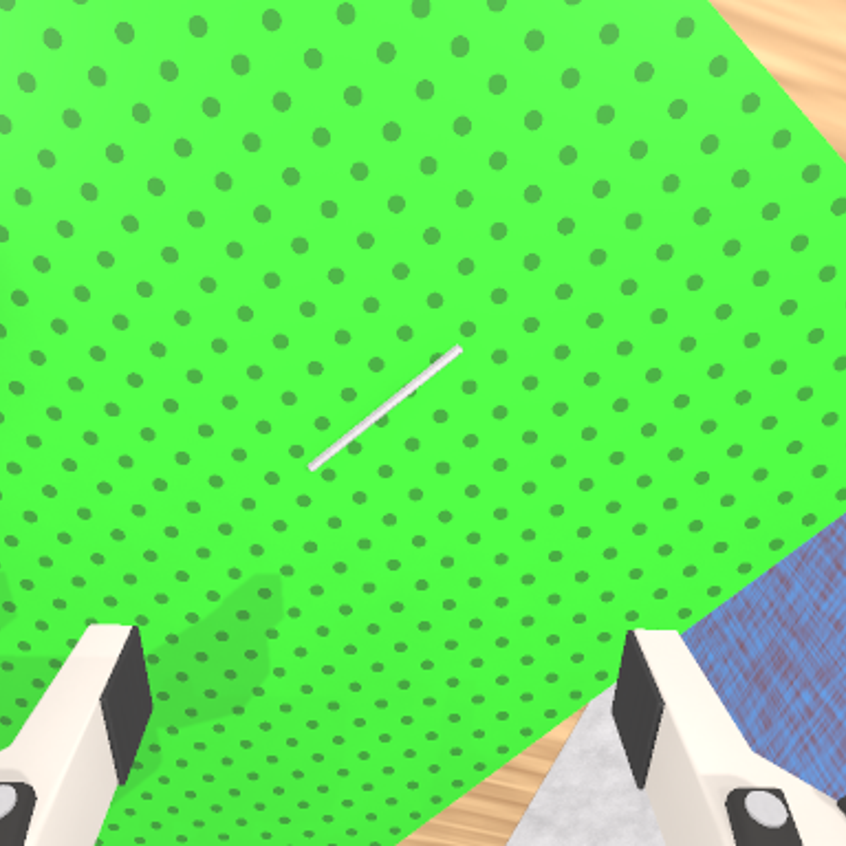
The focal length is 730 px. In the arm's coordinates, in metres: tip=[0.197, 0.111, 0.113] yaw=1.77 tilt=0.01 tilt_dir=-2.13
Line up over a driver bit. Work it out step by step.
Driver bit: at (386, 406)
Spot straight below the gripper: (389, 392)
Gap right in the picture ≈ -0.001 m
Gap up in the picture ≈ -0.004 m
Picture right, in the arm's axes = (cos(yaw), sin(yaw)) = (cos(1.77), sin(1.77)) = (-0.198, 0.980)
Picture up, in the arm's axes = (-sin(yaw), cos(yaw)) = (-0.980, -0.198)
Move = gap right × picture right + gap up × picture up = -0.001 × (-0.198, 0.980) + (-0.004) × (-0.980, -0.198) = (0.004, 0.000) m
New position = tip + move = (0.197, 0.111) + (0.004, 0.000) = (0.201, 0.111) m
Length of the move = √(0.004² + 0.000²) = 0.004 m
Lined up before the move (within 0.02 m)? 0.004 < 0.02, so yes
